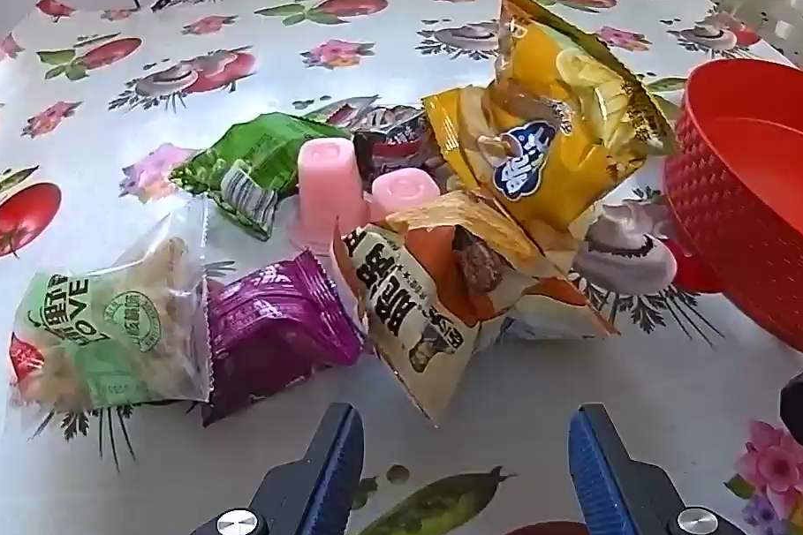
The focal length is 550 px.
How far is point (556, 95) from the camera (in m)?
0.199
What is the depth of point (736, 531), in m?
0.072
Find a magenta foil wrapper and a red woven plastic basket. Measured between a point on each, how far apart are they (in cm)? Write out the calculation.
Magenta foil wrapper: pixel (280, 323), depth ~ 17.5 cm
Red woven plastic basket: pixel (800, 192), depth ~ 28.7 cm
Gap across the image ~ 28.0 cm
Depth gap = 28.7 - 17.5 = 11.2 cm
Straight-line distance = sqrt(gap across the image**2 + depth gap**2) = sqrt(28.0**2 + 11.2**2) = 30.2 cm
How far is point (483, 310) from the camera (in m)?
0.169
